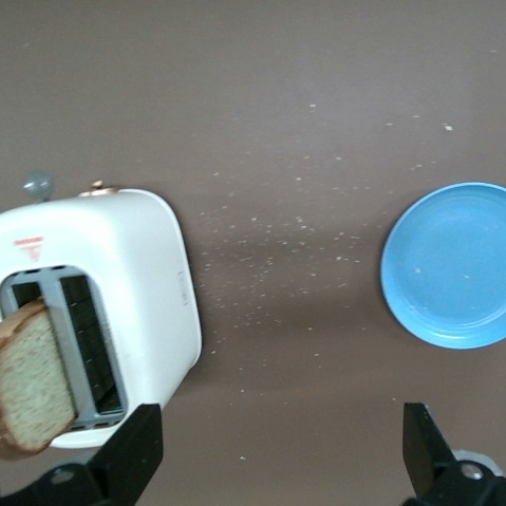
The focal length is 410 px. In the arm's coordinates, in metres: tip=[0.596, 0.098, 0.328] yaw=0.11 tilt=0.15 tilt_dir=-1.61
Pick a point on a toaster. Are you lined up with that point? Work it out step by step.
Toaster: at (85, 312)
Where the gripper would land: (307, 244)
Error right in the picture ~ -0.195 m
Error up in the picture ~ -0.030 m
Picture right, in the arm's axes = (cos(yaw), sin(yaw)) = (cos(0.11), sin(0.11)) = (0.994, 0.110)
Picture up, in the arm's axes = (-sin(yaw), cos(yaw)) = (-0.110, 0.994)
Move = error right * picture right + error up * picture up = -0.195 * (0.994, 0.110) + (-0.030) * (-0.110, 0.994) = (-0.191, -0.051) m
New position = tip + move = (0.596, 0.098) + (-0.191, -0.051) = (0.405, 0.047) m
Distance to move = sqrt((-0.191)**2 + (-0.051)**2) = 0.198 m
Lined up (within 0.02 m)? 0.198 >= 0.02, so no
